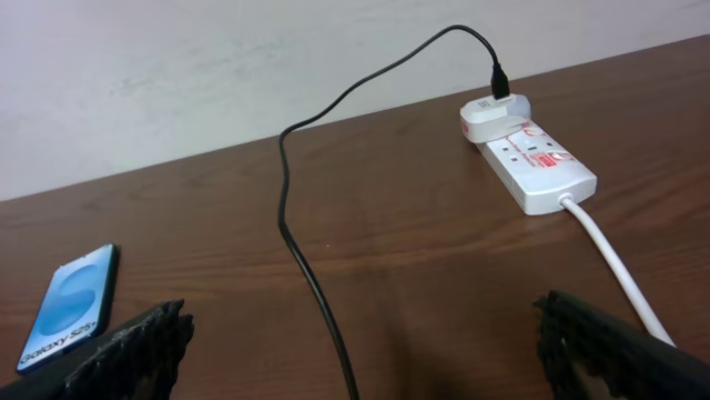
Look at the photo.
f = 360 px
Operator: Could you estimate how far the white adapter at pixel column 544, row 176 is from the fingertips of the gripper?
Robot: approx. 11.1 in
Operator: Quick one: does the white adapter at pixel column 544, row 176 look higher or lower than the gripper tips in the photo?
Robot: higher
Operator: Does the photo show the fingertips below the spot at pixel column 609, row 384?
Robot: no
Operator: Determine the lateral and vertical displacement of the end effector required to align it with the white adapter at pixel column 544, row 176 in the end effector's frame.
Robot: right: 6.6 in / down: 1.6 in
